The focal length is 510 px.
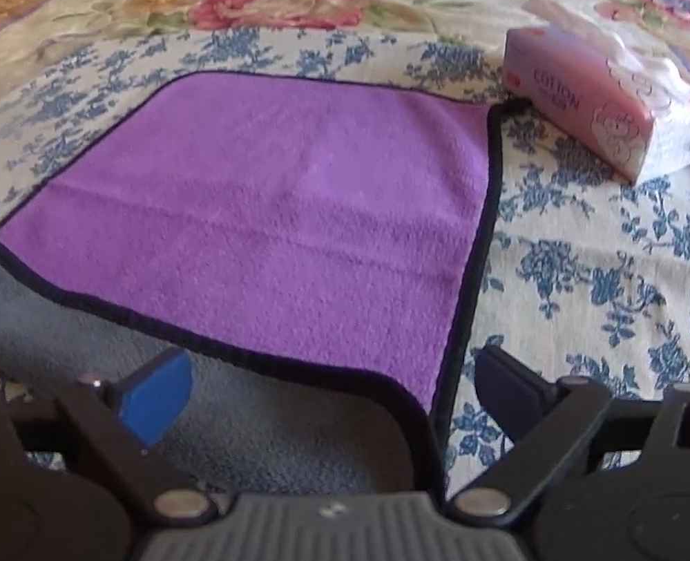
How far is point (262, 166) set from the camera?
0.31 metres

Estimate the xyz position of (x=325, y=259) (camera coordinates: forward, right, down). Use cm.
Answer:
(25.4, -1.0, -1.0)

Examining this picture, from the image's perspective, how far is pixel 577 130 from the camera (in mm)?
329

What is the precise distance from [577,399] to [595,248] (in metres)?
0.19

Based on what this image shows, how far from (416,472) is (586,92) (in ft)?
0.91

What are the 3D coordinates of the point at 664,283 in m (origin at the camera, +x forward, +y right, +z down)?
(0.235, 0.170, 0.005)

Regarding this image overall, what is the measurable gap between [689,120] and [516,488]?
33.1cm

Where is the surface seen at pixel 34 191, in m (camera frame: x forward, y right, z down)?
(0.304, -0.215, -0.058)

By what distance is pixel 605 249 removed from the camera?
0.26m

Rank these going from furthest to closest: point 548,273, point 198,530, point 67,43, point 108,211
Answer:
point 67,43 → point 108,211 → point 548,273 → point 198,530

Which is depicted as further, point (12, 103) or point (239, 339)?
point (12, 103)

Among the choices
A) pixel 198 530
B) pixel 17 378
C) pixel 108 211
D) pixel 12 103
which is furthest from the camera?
pixel 12 103

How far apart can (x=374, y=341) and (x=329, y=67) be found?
30.2 cm

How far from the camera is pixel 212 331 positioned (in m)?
0.22

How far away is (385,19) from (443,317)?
1.581 ft

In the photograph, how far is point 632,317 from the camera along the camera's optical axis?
0.746ft

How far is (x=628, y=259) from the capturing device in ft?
0.80

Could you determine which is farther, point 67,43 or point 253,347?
point 67,43

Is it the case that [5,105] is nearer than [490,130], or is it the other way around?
[490,130]

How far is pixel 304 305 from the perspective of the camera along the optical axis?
0.23 m

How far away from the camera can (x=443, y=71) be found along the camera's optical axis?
420 mm

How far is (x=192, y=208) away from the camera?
284mm

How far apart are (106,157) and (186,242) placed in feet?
0.40
